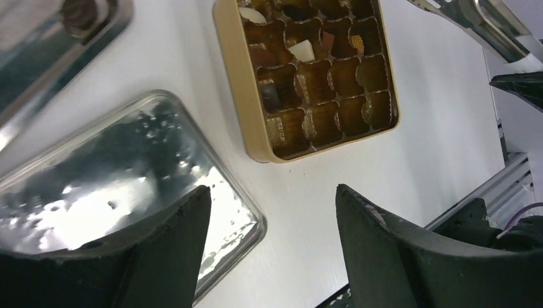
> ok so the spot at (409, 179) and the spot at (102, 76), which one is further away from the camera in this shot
the spot at (409, 179)
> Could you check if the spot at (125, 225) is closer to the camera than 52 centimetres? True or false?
true
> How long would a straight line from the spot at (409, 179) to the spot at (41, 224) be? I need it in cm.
44.2 centimetres
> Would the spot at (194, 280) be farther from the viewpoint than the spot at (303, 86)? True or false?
false
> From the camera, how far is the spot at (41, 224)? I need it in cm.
21.7 centimetres
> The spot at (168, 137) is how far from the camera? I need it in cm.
26.1 centimetres
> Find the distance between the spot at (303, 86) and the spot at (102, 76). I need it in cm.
18.4 centimetres
